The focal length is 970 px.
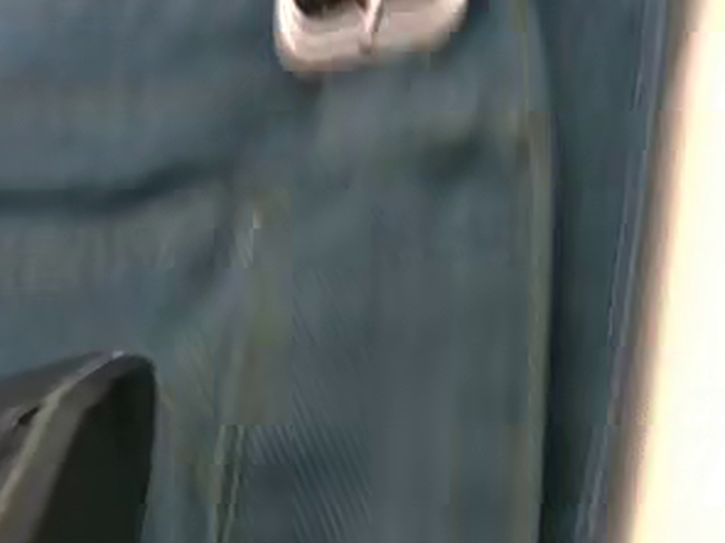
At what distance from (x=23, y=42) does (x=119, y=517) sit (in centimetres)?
17.2

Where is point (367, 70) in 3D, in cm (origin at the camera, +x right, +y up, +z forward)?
(0.1, 4.1, 20.4)

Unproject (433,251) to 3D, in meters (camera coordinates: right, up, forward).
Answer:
(0.012, 0.003, 0.171)

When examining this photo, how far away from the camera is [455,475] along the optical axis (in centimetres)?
14.5

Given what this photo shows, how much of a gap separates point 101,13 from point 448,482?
0.475 ft

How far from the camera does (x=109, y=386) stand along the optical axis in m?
0.08

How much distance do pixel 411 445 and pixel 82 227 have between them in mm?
84

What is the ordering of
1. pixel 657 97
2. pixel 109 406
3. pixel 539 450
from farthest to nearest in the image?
pixel 657 97 > pixel 539 450 > pixel 109 406

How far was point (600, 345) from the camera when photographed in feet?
0.52

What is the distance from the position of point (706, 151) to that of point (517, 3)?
0.05 meters

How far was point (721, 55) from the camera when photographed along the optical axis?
0.21m

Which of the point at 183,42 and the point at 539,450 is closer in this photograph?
the point at 539,450

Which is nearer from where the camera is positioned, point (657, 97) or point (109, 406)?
point (109, 406)

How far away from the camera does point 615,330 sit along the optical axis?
16.2 centimetres

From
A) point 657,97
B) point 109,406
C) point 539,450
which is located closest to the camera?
point 109,406

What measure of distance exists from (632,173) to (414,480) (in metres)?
0.07

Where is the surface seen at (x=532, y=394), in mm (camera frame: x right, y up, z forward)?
(27, -20, 153)

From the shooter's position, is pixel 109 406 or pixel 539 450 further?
pixel 539 450

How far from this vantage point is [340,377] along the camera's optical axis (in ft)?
0.52

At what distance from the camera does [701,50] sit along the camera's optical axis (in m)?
0.21

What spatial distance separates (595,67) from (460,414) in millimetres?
84

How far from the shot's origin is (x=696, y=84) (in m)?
0.21

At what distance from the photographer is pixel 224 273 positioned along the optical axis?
17.7cm
